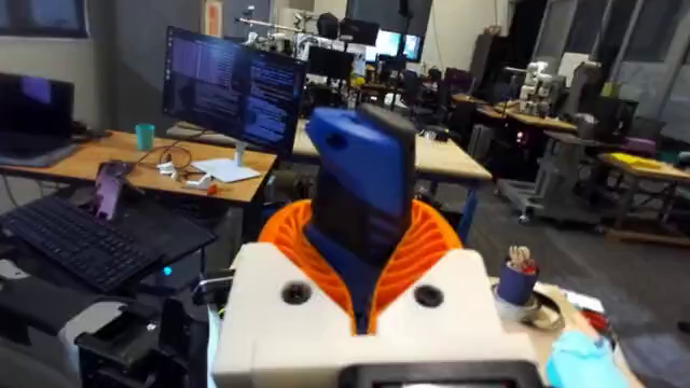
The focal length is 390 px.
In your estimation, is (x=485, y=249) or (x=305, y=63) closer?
(x=305, y=63)

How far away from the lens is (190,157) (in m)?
1.727

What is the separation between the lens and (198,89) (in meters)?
1.551

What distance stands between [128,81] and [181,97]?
1662 millimetres

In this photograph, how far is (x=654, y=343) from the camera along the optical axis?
2178mm

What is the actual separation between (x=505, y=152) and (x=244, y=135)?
12.135 ft

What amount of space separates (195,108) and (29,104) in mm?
727

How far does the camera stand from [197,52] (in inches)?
59.21

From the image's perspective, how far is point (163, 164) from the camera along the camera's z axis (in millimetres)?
1596

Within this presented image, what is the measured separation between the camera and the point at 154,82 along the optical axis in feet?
9.417

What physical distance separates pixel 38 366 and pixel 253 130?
121.1 centimetres

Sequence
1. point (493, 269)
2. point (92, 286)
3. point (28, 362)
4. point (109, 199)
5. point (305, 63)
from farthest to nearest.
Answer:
point (493, 269), point (305, 63), point (109, 199), point (92, 286), point (28, 362)

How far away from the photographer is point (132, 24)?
2747 mm

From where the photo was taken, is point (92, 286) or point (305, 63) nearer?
point (92, 286)

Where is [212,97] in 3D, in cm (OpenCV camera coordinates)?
(-53.5, -35.6, 154.1)

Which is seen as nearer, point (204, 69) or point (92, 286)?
point (92, 286)

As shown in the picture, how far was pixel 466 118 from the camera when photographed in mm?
4901

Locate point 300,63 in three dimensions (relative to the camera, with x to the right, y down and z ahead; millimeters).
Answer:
(-172, -438, 1374)

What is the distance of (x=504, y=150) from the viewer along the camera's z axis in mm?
4514

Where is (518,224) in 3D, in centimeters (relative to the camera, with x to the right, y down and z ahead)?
(149.3, 32.2, 350.0)

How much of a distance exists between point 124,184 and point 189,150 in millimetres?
878

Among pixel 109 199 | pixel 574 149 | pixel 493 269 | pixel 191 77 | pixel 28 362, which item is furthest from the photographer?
pixel 574 149

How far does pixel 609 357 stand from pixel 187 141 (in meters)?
1.878
